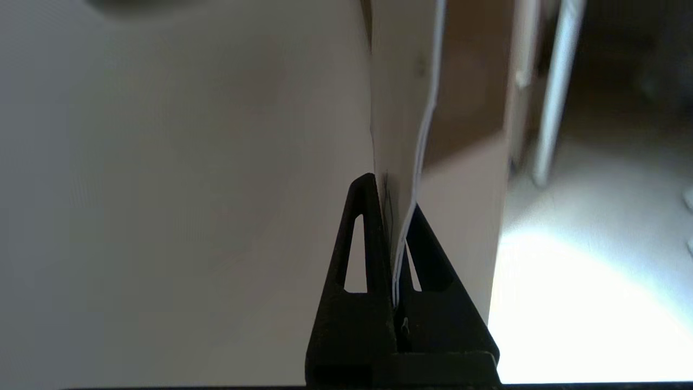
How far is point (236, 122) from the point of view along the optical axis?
0.580ft

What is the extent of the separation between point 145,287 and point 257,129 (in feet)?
0.387

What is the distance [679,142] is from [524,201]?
606 millimetres

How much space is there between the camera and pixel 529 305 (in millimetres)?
1001

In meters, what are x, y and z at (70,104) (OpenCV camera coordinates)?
(-0.112, -0.040, 0.141)

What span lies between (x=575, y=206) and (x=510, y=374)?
0.621 m

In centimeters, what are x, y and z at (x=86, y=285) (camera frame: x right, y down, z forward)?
(-14.3, 4.5, 19.1)

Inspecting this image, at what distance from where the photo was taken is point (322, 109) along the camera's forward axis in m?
0.195

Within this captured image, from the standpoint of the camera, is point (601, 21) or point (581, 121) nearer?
point (581, 121)

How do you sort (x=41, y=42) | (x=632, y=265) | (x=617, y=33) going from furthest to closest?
(x=617, y=33)
(x=632, y=265)
(x=41, y=42)

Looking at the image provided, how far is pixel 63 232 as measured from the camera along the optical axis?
16.9 centimetres

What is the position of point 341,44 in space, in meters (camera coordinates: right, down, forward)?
(-0.003, -0.081, 0.178)

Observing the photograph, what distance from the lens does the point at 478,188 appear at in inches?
12.10

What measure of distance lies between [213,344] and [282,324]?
5.5 cm

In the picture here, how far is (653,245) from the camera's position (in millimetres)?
1031

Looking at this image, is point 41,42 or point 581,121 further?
point 581,121

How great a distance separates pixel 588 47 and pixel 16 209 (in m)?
2.232

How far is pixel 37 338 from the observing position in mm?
197

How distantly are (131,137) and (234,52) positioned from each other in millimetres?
60

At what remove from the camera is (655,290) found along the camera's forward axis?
0.951 metres

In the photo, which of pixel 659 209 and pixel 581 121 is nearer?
pixel 659 209

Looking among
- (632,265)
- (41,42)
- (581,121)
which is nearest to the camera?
(41,42)

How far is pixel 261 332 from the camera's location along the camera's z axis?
0.946 ft
